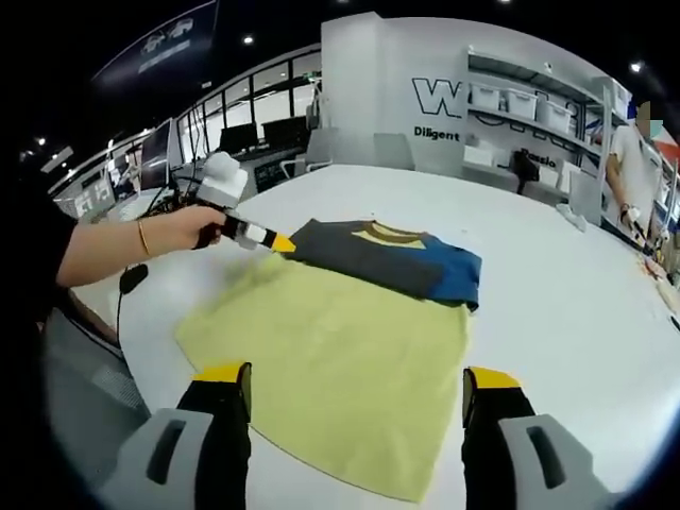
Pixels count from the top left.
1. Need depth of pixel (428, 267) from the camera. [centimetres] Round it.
35
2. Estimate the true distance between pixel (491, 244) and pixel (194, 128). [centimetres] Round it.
661
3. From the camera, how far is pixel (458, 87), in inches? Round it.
65
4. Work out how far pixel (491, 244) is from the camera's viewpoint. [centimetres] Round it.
42
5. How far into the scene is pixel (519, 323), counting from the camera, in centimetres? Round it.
25
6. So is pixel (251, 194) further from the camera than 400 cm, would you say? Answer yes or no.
No.
